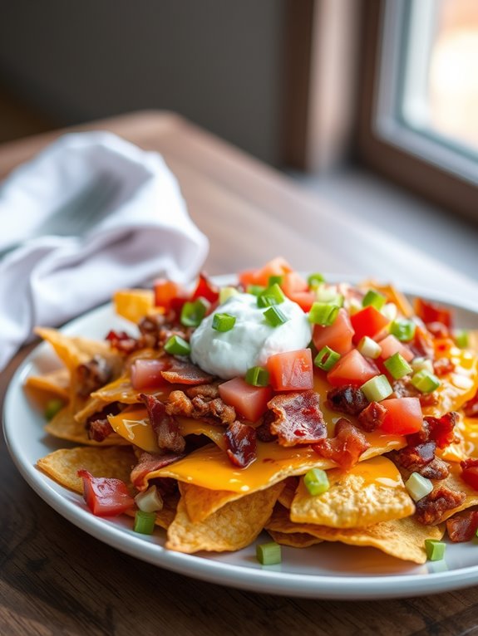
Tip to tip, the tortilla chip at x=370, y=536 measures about 7 cm.
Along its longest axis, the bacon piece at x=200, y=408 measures 3 cm.
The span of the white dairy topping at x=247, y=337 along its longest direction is 5 cm.
